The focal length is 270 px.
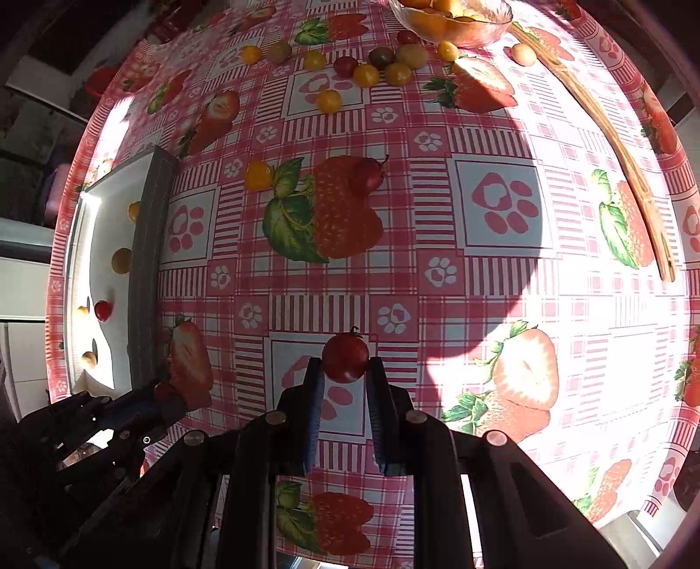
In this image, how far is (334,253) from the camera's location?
168 mm

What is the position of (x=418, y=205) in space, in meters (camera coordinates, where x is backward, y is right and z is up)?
(-0.157, 0.047, 0.058)

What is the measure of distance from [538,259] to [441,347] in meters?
0.086

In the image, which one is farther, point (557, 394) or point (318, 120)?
point (318, 120)

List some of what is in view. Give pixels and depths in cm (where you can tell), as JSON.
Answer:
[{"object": "loose yellow tomato", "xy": [257, 174], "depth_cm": 16.8}, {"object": "glass bowl", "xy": [490, 35]}, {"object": "brighter red tomato", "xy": [345, 357], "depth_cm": 11.3}, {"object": "long wooden stick", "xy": [635, 174]}]

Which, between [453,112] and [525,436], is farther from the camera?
[453,112]

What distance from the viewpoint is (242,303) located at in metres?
0.182

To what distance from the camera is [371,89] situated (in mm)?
169

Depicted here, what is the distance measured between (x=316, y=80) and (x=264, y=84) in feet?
0.191

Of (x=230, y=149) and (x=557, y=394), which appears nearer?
(x=557, y=394)

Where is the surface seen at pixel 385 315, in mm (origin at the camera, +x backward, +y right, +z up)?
(-159, 25, -10)

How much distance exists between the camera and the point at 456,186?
0.498 feet

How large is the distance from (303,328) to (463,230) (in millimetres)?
118

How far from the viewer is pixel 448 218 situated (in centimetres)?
15.2

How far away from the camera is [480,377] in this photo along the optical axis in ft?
0.470

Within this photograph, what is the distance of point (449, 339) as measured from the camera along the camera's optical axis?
5.87 inches

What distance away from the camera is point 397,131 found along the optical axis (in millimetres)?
162

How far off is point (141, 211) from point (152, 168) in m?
0.044
